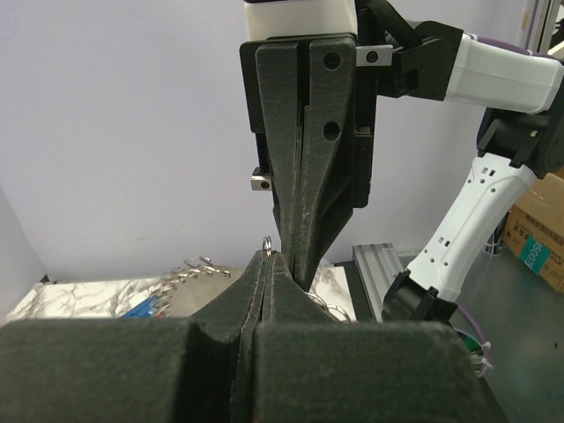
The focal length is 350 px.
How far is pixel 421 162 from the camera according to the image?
0.710 meters

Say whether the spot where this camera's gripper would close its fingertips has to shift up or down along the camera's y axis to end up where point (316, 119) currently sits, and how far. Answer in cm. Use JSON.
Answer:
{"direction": "up", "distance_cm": 6.5}

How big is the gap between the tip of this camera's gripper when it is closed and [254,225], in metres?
0.631

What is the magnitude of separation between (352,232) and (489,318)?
31.5cm

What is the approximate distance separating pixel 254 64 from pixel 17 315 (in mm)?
806

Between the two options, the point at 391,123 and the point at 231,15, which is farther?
the point at 391,123

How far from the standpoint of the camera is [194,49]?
1.967ft

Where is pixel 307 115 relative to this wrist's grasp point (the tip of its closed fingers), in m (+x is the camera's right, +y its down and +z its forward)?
(0.018, -0.068, 0.020)

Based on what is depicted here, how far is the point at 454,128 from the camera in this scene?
0.674 m

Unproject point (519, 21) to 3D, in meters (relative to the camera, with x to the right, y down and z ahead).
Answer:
(0.398, -0.329, 0.578)

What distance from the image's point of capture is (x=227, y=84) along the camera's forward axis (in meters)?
0.629

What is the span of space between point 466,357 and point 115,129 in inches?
29.40

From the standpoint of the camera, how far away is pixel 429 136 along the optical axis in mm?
681

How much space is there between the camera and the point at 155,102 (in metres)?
0.645

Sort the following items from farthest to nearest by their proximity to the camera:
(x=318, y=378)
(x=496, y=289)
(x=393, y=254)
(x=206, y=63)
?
1. (x=393, y=254)
2. (x=496, y=289)
3. (x=206, y=63)
4. (x=318, y=378)

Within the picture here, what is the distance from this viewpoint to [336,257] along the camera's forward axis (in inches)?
32.53

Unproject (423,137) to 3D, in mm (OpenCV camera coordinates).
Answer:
(276, -154, 682)

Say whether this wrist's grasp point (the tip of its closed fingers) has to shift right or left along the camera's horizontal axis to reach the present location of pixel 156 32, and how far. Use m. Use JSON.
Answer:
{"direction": "left", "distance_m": 0.213}

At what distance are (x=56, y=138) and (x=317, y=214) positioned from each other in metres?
0.704

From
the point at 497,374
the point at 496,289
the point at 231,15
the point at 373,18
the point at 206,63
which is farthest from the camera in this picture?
the point at 496,289

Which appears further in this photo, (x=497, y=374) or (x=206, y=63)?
(x=206, y=63)

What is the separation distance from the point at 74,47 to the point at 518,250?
3.060 feet

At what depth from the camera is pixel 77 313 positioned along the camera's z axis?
694 mm

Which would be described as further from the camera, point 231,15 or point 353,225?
point 353,225

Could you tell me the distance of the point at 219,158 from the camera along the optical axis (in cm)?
69.9

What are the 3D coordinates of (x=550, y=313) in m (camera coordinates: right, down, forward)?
(0.462, 0.170, 0.593)

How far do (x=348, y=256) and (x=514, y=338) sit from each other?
36.4 cm
